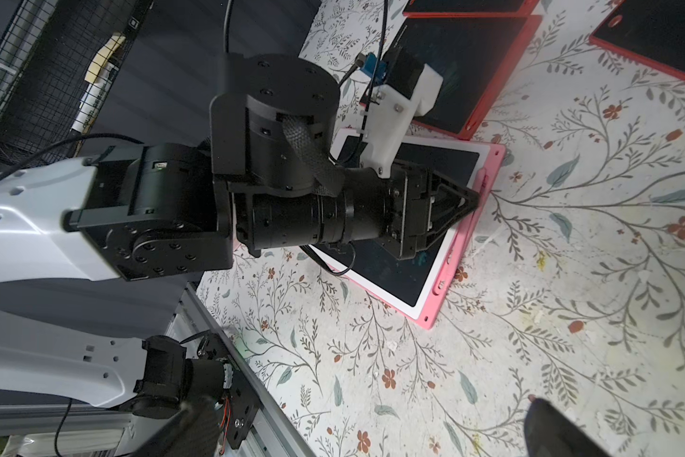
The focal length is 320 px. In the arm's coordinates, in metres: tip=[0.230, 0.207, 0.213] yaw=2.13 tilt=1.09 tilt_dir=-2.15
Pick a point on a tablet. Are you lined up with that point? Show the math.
Tablet: pixel (410, 283)
Going straight down, the gripper lands at: (543, 415)
Offset right in the image ≈ -0.105 m
Offset up in the image ≈ 0.114 m
Image right, in the arm's axes = (cos(yaw), sin(yaw)) = (cos(2.13), sin(2.13)) = (-0.531, 0.848)
Image up, in the arm's axes = (-sin(yaw), cos(yaw)) = (-0.848, -0.531)
Move = offset right × image right + offset up × image up = -0.105 × (-0.531, 0.848) + 0.114 × (-0.848, -0.531) = (-0.041, -0.150) m
Goal = tip + move = (0.230, 0.207) + (-0.041, -0.150) = (0.189, 0.057) m
Distance to move = √((-0.041)² + (-0.150)²) = 0.156 m
Lined up (within 0.02 m)? 0.156 ≥ 0.02, so no
